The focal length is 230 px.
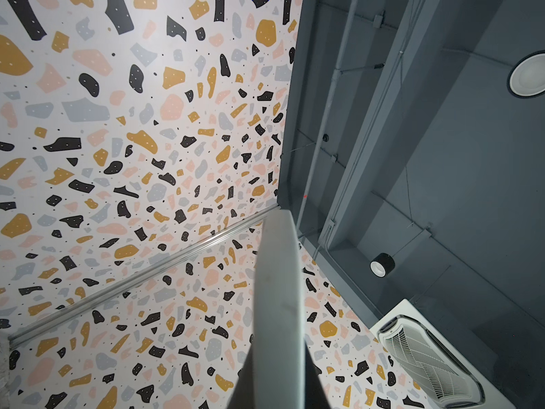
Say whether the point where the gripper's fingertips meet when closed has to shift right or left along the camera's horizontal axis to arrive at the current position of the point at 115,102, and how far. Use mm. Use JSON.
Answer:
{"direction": "left", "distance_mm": 324}

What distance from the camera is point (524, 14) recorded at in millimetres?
1586

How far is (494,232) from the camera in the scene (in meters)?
2.080

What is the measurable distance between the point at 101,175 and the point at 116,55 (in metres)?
0.251

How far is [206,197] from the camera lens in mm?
795

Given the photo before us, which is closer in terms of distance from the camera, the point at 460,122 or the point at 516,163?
the point at 516,163

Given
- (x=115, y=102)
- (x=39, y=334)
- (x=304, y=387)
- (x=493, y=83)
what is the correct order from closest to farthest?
(x=304, y=387) < (x=115, y=102) < (x=39, y=334) < (x=493, y=83)

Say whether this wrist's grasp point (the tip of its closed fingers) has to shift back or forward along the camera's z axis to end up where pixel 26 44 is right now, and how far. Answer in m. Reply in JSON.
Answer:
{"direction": "forward", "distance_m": 0.277}

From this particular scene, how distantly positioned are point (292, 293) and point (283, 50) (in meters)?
0.722

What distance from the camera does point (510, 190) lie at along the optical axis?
6.233 feet

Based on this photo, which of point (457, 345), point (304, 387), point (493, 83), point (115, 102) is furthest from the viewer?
point (457, 345)

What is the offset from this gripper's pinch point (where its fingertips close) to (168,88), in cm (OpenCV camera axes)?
(-23.6, -29.7, 43.7)

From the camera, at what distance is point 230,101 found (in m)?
0.641

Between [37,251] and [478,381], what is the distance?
114.44 inches

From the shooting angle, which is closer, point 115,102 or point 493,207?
point 115,102

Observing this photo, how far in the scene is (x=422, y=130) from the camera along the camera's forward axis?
2.270 m

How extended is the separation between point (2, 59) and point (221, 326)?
75.6 cm

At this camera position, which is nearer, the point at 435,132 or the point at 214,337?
the point at 214,337

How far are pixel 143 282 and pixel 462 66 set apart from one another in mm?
2649

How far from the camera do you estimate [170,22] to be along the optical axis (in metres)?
0.463

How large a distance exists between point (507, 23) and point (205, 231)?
2.452 meters

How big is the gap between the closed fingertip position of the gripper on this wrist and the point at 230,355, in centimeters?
74.9

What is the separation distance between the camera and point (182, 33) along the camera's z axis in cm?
48.7

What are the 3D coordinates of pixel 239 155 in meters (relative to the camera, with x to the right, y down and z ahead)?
(-0.111, -0.151, 0.775)

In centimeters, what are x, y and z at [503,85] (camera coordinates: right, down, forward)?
(176.8, -84.9, 175.6)

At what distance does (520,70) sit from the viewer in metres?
1.082

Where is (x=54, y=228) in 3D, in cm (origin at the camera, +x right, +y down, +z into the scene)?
(-52.3, 5.5, 55.7)
